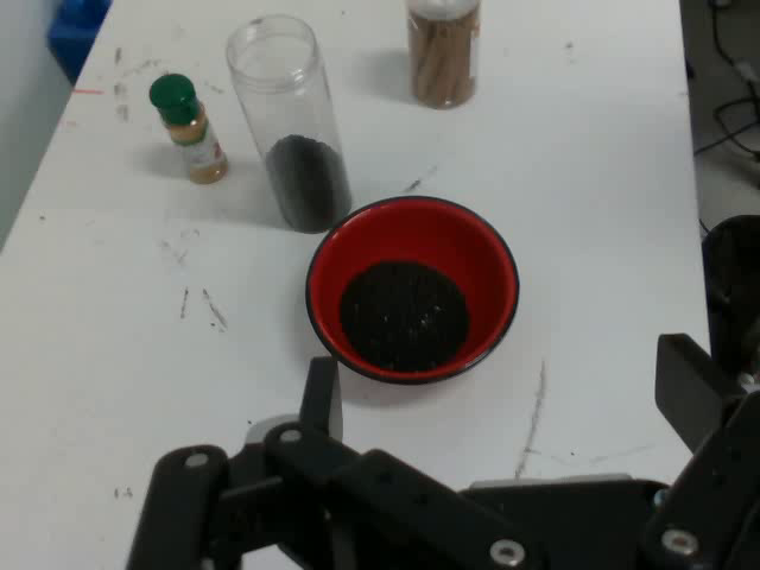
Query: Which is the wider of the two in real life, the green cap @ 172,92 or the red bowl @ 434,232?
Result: the red bowl
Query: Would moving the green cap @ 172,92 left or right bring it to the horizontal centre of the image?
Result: right
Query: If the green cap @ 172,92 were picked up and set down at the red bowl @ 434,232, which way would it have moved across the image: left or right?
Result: right
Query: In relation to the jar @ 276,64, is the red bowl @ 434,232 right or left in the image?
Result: right
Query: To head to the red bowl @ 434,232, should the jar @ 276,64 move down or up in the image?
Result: down
